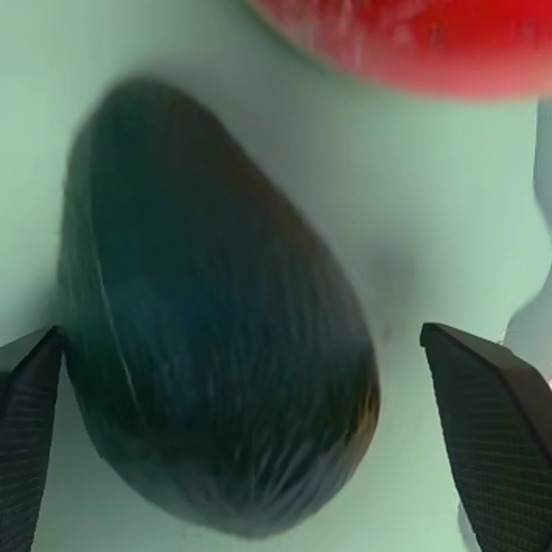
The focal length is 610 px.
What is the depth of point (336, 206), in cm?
15.0
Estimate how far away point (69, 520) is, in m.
0.133
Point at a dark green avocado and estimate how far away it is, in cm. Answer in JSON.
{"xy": [221, 352], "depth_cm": 10.4}
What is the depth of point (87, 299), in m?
0.114
